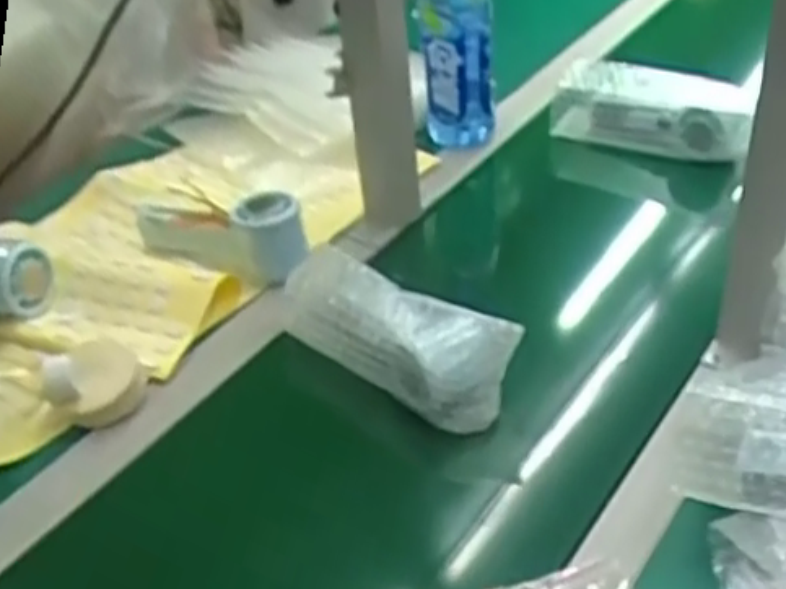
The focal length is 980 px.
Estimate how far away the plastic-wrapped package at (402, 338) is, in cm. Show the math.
Opposite edges: (282, 293), (501, 385)
True span ≈ 17.1 cm
Apparent span = √((501 − 282)² + (385 − 293)²) = 238 px
Depth = focal length × true span / apparent span = 980 × 17.1 / 238 = 70.4 cm
